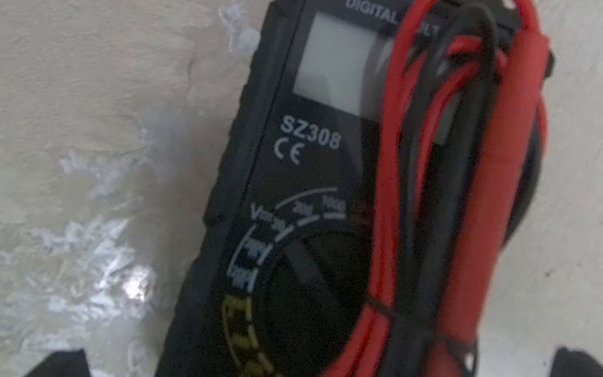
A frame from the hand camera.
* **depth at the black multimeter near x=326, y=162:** 10.7 centimetres.
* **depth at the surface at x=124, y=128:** 13.0 centimetres.
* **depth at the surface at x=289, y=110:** 10.6 centimetres.
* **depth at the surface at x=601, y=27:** 12.5 centimetres.
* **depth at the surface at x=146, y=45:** 12.7 centimetres.
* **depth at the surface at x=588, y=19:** 12.5 centimetres.
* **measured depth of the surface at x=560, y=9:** 12.4 centimetres.
